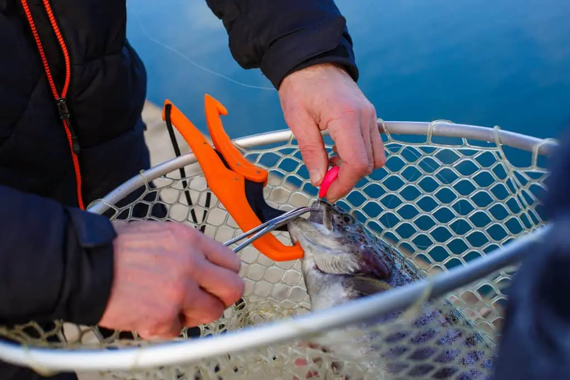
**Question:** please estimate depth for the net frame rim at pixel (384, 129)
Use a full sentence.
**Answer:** From the lens, the net frame rim at pixel (384, 129) is about 84.0cm away.

